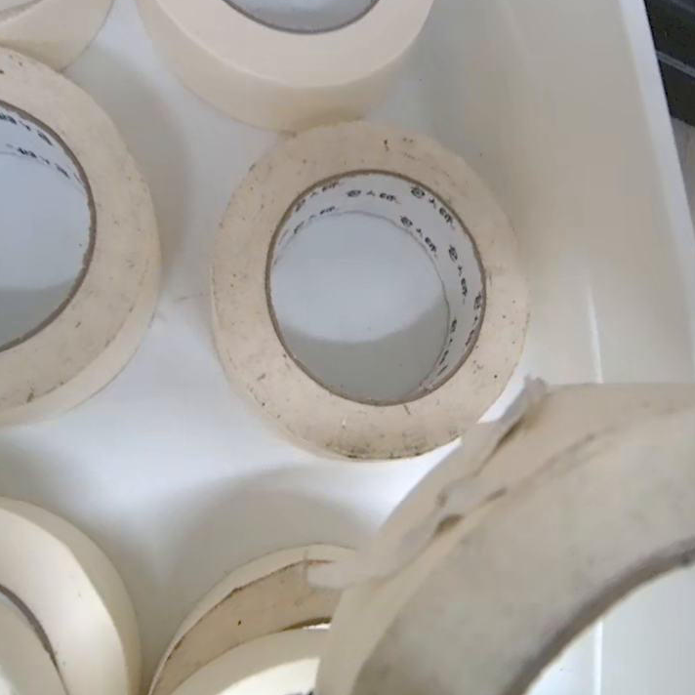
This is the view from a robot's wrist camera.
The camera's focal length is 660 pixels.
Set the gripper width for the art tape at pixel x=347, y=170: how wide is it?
~11.3 cm.
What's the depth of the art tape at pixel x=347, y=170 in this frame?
~23.6 cm.
